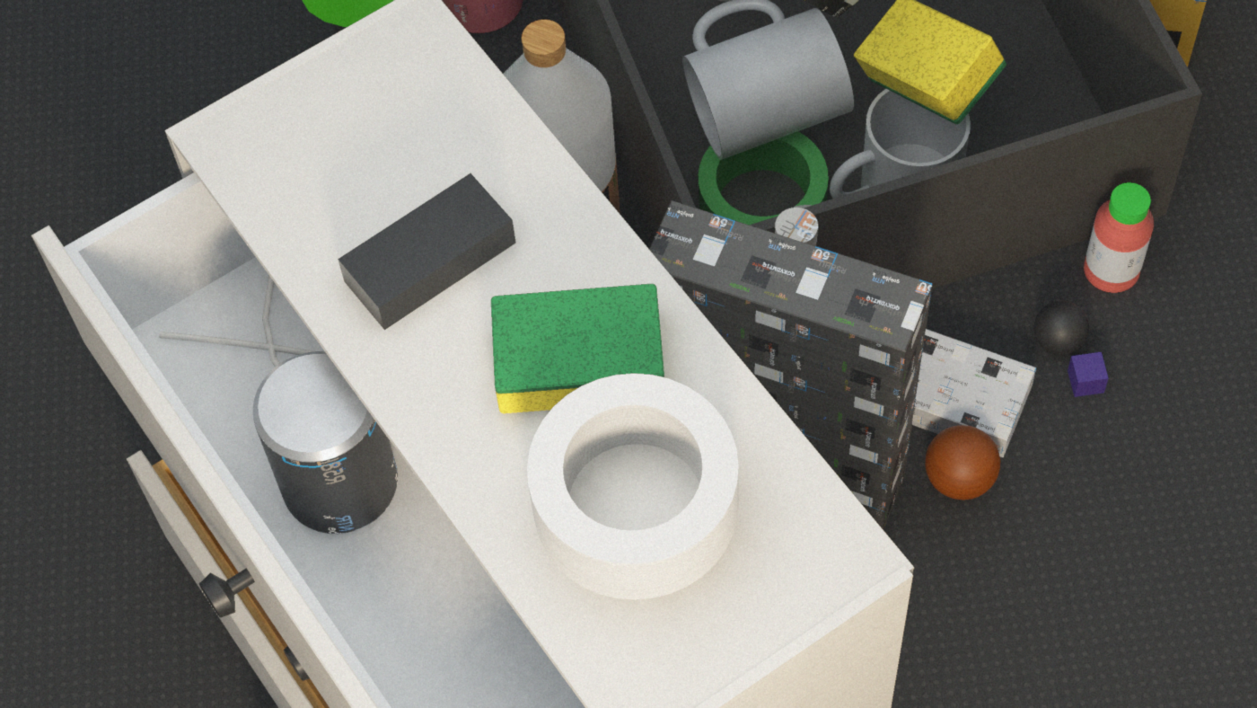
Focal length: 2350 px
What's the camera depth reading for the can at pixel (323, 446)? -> 1.38m
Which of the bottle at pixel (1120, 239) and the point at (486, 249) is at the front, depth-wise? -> the point at (486, 249)
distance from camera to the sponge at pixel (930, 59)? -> 1.83m
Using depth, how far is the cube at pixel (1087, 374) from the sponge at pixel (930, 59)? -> 0.27m
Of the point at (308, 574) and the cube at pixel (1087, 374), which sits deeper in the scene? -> the cube at pixel (1087, 374)
